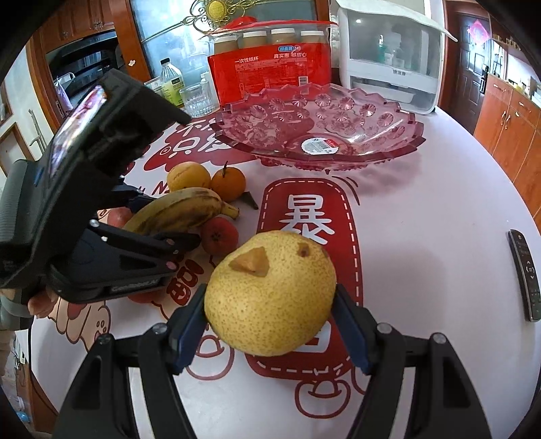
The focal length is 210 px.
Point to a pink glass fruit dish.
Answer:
(399, 135)

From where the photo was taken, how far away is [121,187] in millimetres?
147

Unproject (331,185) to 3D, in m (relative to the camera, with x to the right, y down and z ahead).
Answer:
(0.070, -0.054, 0.229)

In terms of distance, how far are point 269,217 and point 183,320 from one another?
0.15 meters

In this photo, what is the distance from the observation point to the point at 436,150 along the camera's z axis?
0.26 metres

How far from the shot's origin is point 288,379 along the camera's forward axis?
0.12 m

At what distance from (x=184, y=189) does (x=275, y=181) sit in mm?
118

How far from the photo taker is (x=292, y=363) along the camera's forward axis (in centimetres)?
12.8

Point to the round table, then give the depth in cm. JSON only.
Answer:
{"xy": [439, 209], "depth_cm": 18.8}

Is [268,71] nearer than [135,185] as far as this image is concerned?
No

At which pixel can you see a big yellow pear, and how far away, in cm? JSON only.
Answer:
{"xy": [271, 297], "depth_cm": 8.2}

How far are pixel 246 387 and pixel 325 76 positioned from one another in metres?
0.57

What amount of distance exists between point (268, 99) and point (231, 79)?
0.18m

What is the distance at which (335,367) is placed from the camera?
4.75 inches

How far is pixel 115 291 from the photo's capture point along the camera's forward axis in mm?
86

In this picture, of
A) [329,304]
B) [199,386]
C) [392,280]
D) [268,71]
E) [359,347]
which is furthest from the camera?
[268,71]

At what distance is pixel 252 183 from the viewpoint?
0.25 m

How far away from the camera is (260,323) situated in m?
0.08

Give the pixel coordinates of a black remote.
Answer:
(524, 274)

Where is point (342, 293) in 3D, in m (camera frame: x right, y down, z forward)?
(0.036, 0.031, 0.097)

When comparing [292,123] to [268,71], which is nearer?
[292,123]
